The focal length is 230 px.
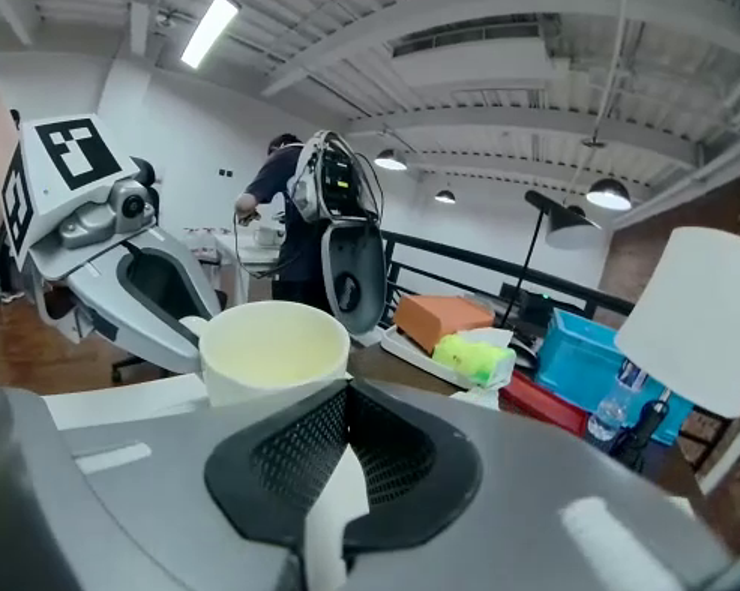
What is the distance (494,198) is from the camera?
4.670 m

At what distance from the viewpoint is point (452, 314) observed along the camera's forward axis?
532mm

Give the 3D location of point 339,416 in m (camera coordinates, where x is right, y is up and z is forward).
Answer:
(-0.013, -0.057, 0.101)

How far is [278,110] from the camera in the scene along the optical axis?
112.39 inches

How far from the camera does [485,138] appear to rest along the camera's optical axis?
3345 millimetres

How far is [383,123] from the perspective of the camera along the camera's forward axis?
3394mm

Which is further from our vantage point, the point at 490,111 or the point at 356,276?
the point at 490,111

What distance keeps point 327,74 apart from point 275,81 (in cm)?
76.2

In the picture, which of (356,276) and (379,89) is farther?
(379,89)

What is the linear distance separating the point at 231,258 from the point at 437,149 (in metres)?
5.010

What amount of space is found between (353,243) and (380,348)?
0.516 meters

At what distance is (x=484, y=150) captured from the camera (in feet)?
12.608

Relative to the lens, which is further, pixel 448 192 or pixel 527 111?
pixel 448 192

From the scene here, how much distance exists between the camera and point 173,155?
208.1 centimetres

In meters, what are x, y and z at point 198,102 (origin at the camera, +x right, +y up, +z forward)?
(-2.371, 2.682, 2.000)

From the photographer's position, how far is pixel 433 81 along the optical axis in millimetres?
2174

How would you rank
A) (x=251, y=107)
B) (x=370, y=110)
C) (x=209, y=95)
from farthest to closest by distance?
(x=370, y=110) > (x=251, y=107) > (x=209, y=95)

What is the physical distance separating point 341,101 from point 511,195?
4.072 metres

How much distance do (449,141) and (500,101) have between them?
1.685m

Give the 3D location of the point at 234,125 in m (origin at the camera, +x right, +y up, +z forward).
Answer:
(-2.010, 2.553, 2.516)

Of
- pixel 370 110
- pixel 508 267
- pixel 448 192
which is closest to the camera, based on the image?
pixel 508 267

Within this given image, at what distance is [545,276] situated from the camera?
1.151 m

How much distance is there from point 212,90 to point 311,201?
352.1 cm
